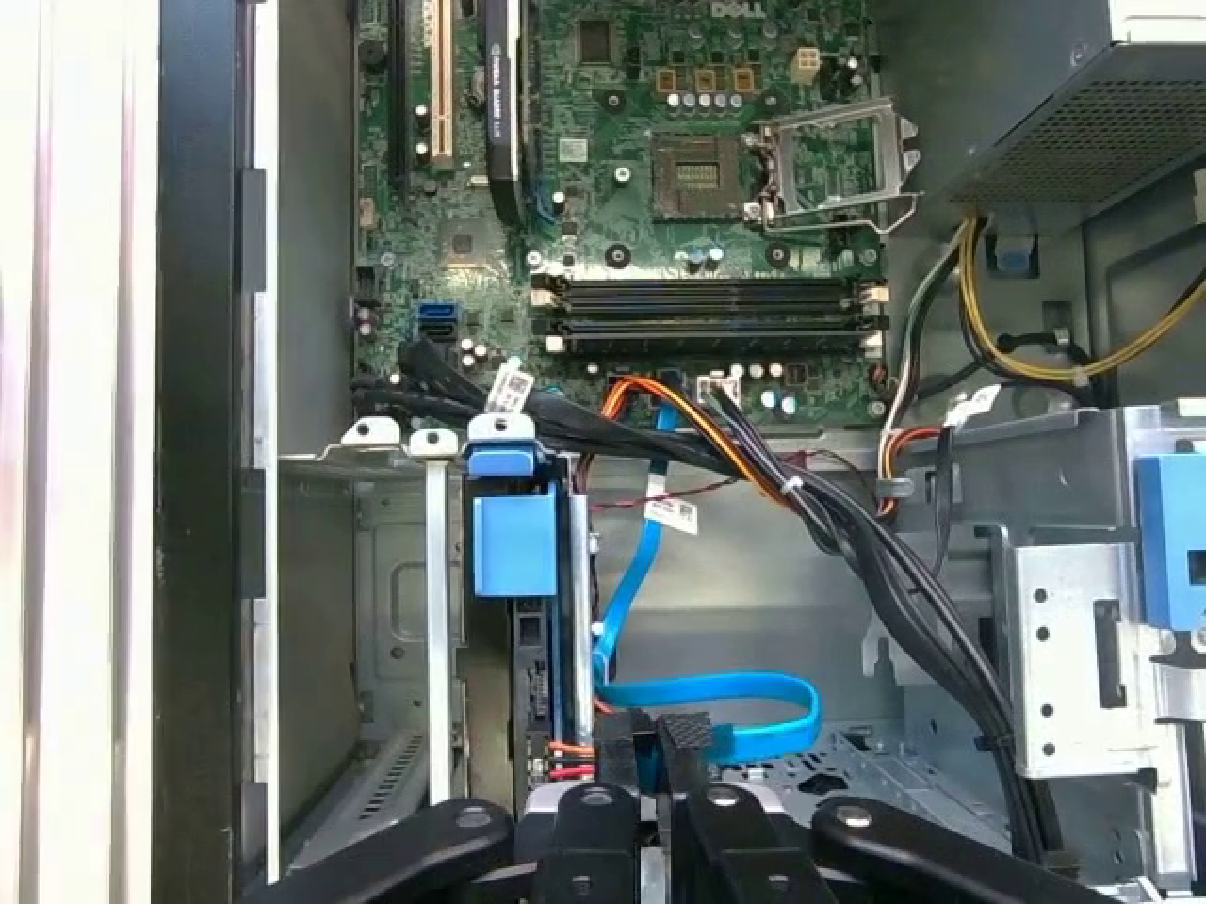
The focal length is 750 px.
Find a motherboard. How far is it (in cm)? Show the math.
Pixel: (609, 187)
Edge pixels: (358, 213), (877, 213)
Size in the image = 877 - 358 = 519 px
Actual size ≈ 23.6 cm
Distance from the camera = focal length · actual size / size in the image = 750 · 23.6 / 519 = 34.1 cm
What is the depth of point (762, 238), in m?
0.349
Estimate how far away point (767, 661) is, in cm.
35.5
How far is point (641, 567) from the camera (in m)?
0.286
